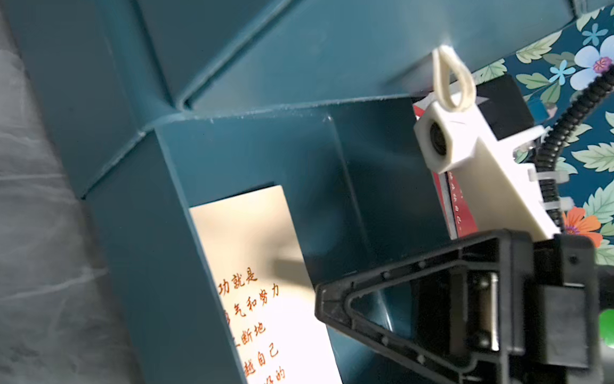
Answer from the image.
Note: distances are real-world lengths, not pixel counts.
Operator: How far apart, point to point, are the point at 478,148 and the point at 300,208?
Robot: Best guess: 10.2cm.
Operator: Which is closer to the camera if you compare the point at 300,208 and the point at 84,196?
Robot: It looks like the point at 84,196 is nearer.
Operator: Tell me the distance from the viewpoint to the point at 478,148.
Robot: 17.3cm or so.
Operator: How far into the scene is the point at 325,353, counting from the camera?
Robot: Somewhere near 20.4cm.
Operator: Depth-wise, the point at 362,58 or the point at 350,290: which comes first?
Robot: It's the point at 362,58.
